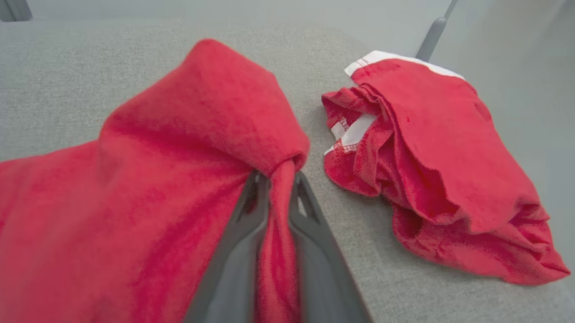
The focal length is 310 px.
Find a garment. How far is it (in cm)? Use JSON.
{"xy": [417, 153], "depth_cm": 18.7}
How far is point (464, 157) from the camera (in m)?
0.193
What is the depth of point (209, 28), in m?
0.368
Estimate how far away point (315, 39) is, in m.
0.394
